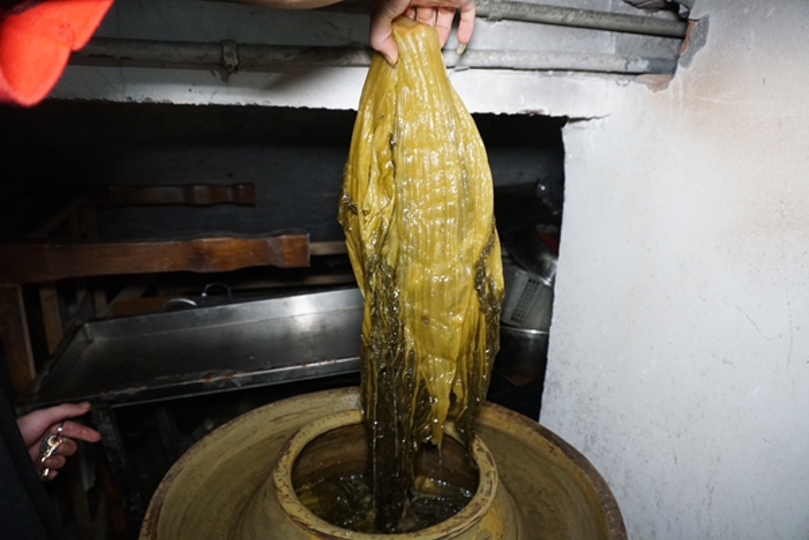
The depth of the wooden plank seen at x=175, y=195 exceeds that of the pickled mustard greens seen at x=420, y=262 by 1.28 m.
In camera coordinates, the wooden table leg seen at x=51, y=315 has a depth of 1.67 m.
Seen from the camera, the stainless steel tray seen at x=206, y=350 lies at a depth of 1.75 m.
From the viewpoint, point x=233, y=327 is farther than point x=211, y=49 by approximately 0.95 m.
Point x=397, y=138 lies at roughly 0.90 m from the camera.
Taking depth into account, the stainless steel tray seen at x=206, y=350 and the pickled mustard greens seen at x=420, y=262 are 0.99 m apart.
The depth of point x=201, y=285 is 2.31 m.
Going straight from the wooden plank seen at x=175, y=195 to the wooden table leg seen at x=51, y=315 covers 0.66 m.
